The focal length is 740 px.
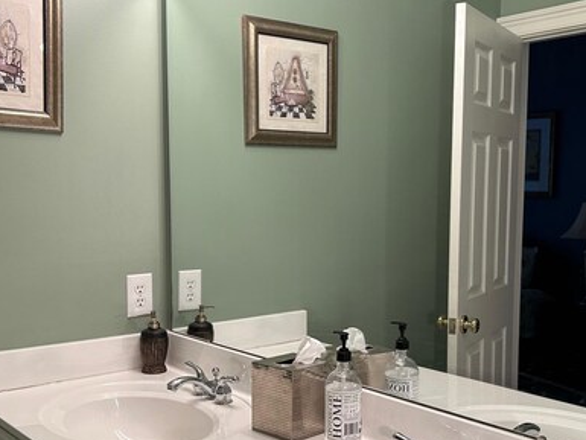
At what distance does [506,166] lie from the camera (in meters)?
1.31

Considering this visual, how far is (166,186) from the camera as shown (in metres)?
2.13

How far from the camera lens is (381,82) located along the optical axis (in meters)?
1.64

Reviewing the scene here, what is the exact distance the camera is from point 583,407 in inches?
47.3

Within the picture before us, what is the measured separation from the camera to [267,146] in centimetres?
195

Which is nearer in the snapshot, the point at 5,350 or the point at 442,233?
the point at 442,233

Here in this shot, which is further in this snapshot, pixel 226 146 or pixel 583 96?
pixel 226 146

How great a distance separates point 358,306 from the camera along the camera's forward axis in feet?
5.40

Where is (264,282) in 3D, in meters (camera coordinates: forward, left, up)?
(1.97, 0.08, -0.17)

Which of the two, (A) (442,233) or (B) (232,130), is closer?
(A) (442,233)

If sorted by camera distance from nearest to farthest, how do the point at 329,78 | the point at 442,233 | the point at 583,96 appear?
the point at 583,96 → the point at 442,233 → the point at 329,78

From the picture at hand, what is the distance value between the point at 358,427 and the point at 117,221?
0.95m

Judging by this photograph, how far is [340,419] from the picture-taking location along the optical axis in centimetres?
141

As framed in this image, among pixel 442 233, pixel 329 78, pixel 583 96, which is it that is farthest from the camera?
pixel 329 78

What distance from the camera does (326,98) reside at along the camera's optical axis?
1.78 metres

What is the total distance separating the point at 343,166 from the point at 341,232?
0.15m

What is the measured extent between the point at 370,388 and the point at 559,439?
429 millimetres

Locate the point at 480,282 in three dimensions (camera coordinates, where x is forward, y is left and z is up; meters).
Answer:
(1.38, -0.35, -0.12)

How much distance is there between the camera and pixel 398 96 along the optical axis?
158 cm

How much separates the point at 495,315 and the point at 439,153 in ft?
1.13

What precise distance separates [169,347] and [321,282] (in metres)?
0.60

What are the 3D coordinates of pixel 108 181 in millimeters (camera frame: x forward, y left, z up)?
(2023, 493, 101)

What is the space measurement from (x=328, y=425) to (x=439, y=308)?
1.05ft
